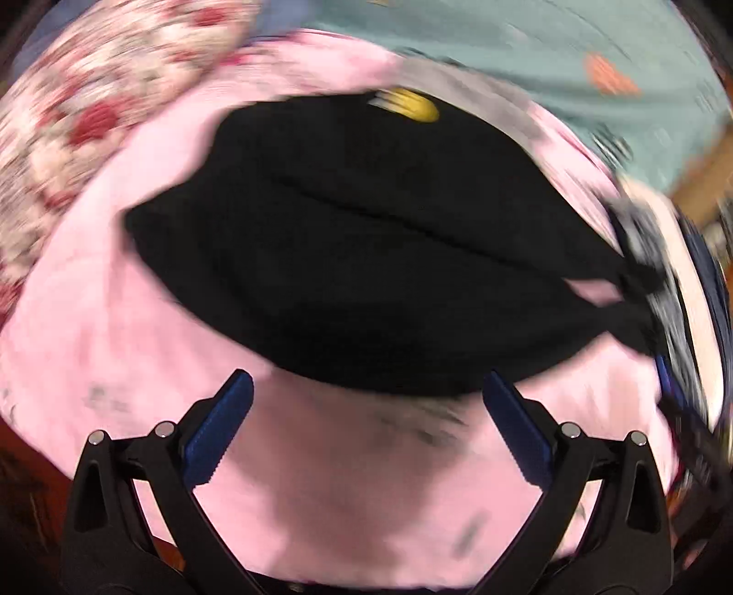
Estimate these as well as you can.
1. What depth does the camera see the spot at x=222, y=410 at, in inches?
3.3 inches
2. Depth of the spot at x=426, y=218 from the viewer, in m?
0.257 meters
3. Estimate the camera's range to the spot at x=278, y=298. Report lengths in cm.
19.2 centimeters
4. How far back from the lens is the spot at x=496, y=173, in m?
0.288 meters
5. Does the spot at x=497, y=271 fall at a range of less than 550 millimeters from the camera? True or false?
true
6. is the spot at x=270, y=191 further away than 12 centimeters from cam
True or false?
true
